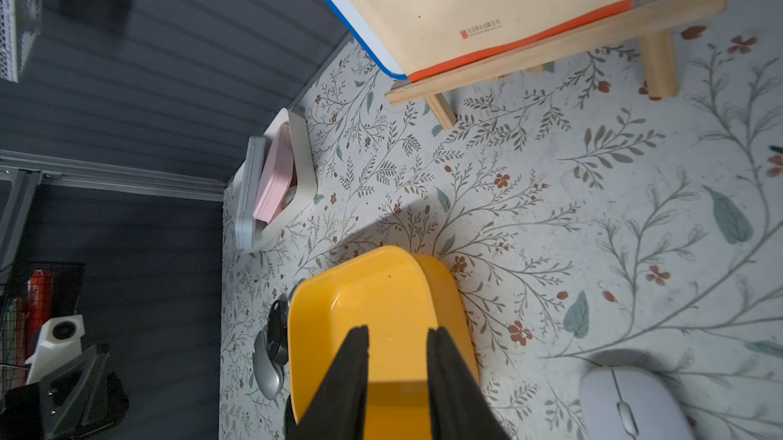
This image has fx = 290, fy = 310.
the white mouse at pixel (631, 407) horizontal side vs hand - Right
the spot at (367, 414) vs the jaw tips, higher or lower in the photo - Lower
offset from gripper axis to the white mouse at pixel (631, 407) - Right by 6 inches and down by 5 inches
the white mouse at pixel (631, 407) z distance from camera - 7 inches
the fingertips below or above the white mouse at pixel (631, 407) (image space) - Above
